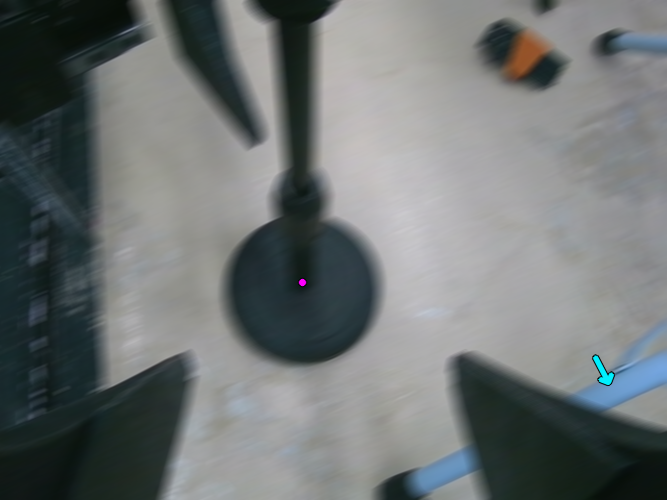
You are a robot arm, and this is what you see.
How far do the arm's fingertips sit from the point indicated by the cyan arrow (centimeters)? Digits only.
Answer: 15.3
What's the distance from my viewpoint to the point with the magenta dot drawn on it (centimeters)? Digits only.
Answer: 29.6
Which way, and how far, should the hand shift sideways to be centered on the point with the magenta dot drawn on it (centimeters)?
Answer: 1.2 left
